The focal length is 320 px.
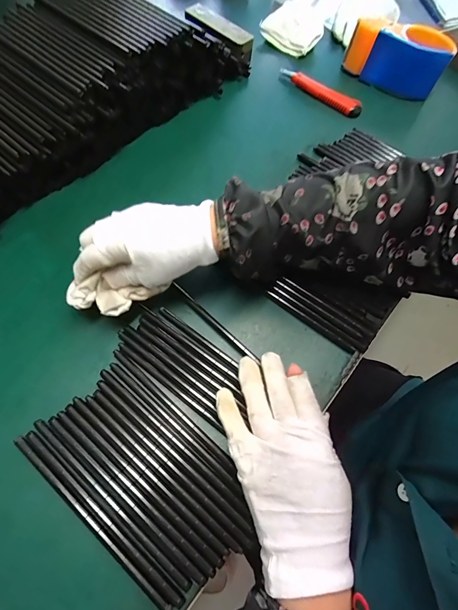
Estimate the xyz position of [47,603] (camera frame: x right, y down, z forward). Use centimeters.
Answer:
(-12.9, 21.3, 21.5)

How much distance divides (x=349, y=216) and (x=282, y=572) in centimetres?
25.0

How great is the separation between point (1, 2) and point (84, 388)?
1.037 meters

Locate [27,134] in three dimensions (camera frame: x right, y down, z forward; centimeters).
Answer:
(-21.7, -18.4, 33.7)

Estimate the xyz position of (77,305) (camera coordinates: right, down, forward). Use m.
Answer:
(-0.135, 0.000, 0.277)

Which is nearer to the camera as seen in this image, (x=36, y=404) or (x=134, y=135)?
(x=36, y=404)

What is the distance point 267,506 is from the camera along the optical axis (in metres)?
0.222

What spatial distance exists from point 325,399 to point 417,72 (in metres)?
0.504

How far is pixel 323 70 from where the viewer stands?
539 millimetres

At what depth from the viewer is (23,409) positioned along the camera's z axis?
0.273m

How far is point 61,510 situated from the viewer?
235 millimetres

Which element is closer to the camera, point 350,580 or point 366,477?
point 350,580

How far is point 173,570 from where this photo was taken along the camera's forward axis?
22.6 cm

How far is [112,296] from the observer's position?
0.283 m

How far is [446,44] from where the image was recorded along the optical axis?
45.3 centimetres

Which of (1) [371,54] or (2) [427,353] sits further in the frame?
(2) [427,353]

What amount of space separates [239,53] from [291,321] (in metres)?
0.421

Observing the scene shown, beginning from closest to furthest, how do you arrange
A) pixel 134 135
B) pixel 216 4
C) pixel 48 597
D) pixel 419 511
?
pixel 419 511, pixel 48 597, pixel 134 135, pixel 216 4

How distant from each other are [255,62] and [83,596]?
2.190ft

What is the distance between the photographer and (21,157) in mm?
321

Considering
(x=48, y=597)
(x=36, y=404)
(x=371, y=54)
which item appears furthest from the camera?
(x=371, y=54)

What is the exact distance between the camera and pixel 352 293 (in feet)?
1.071

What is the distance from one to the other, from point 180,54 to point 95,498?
0.480m
